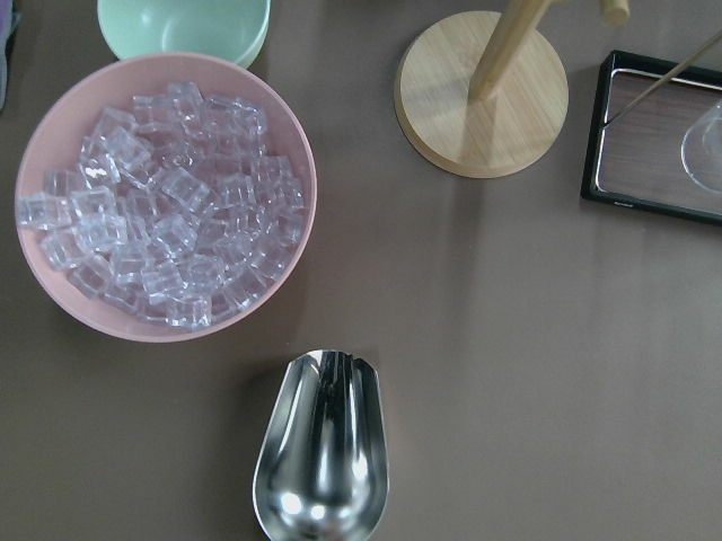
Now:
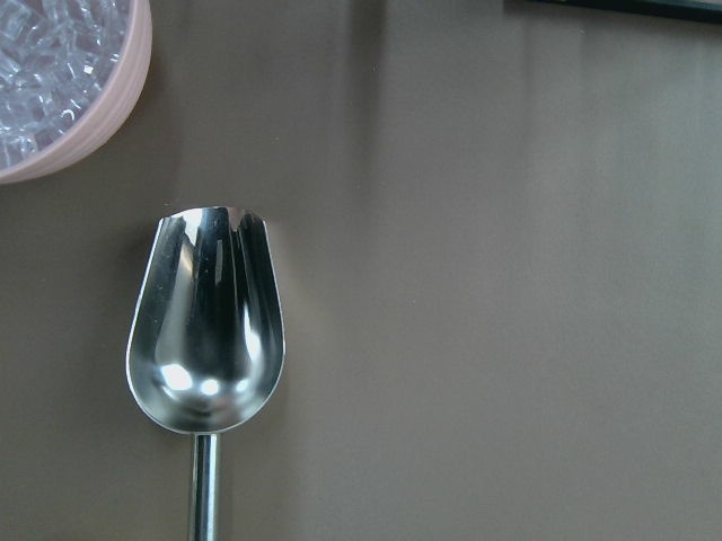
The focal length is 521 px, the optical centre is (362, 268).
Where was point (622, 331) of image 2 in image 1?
[670, 490]
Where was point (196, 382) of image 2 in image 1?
[306, 507]
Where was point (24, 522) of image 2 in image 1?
out of view
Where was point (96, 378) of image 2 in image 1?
[212, 492]
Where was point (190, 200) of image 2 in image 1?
[308, 341]
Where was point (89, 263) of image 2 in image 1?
[218, 388]
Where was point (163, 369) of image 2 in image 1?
[281, 496]
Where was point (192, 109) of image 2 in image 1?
[318, 266]
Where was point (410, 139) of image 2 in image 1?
[497, 306]
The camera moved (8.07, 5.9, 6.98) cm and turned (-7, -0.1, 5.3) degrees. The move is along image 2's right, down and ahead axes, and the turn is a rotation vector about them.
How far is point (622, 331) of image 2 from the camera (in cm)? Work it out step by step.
In image 1: (670, 490)
Lens distortion: small
With the camera's turn undone = (670, 490) rotated by (7, 0.1, -5.3) degrees = (675, 391)
Shift in y = 391 - 331 = 60 px
Pixels from centre = 391 - 268 = 123 px
Depth = (focal length × move down - pixels from centre × move ahead) / shift = (521 × 5.9 - 123 × 6.98) / 60 = (3073.9 - 858.54) / 60 = 2215.36 / 60 = 36.9 cm
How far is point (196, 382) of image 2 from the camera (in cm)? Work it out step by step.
In image 1: (306, 507)
Lens distortion: small
With the camera's turn undone = (306, 507) rotated by (7, 0.1, -5.3) degrees = (328, 438)
Shift in x = 328 - 196 = 132 px
Pixels from centre = 328 - 362 = -34 px
Depth = (focal length × move right - pixels from centre × move ahead) / shift = (521 × 8.07 - (-34) × 6.98) / 132 = (4204.47 - (-237.32)) / 132 = 4441.79 / 132 = 33.6 cm
